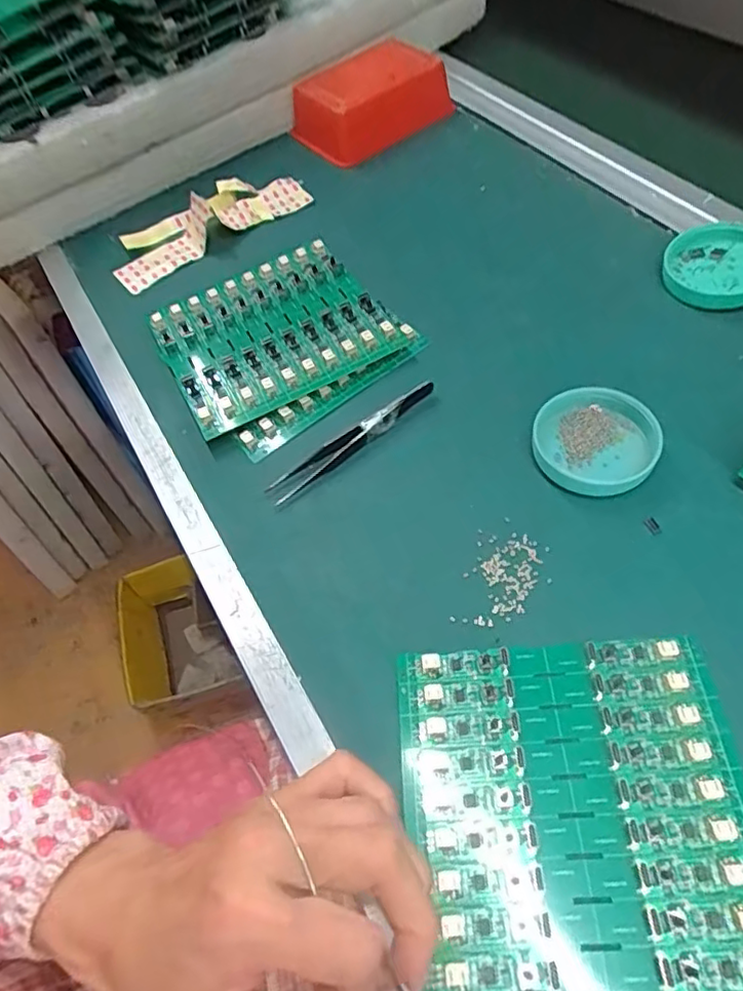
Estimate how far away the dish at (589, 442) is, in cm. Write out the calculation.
Edges: (531, 442), (663, 442)
True size ≈ 7.3 cm
Size in the image = 663 - 531 = 132 px
Focal length ≈ 610 px
Depth = focal length · true size / size in the image = 610 · 7.3 / 132 = 33.7 cm
